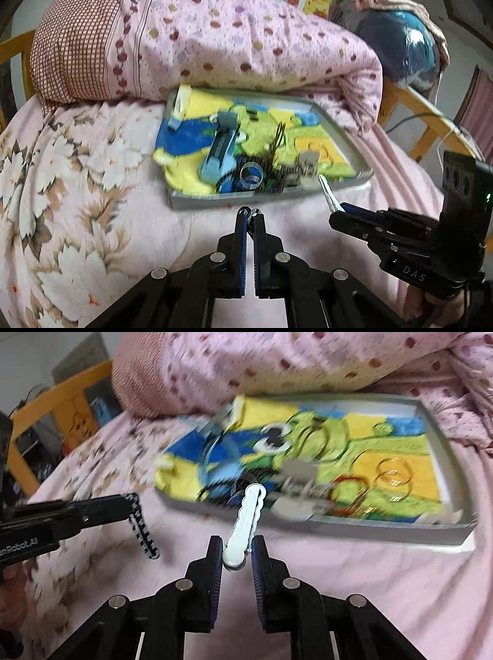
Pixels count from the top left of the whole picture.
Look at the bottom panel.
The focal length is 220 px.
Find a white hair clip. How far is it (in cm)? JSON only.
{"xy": [245, 523], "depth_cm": 13.1}
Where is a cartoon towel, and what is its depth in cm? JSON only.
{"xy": [400, 452], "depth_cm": 21.9}
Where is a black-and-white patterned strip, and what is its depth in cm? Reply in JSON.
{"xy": [142, 523], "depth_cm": 15.6}
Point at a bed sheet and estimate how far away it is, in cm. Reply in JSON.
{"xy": [345, 591], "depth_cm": 13.6}
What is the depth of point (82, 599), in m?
0.174
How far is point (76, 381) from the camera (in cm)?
44.3
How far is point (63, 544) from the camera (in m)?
0.248
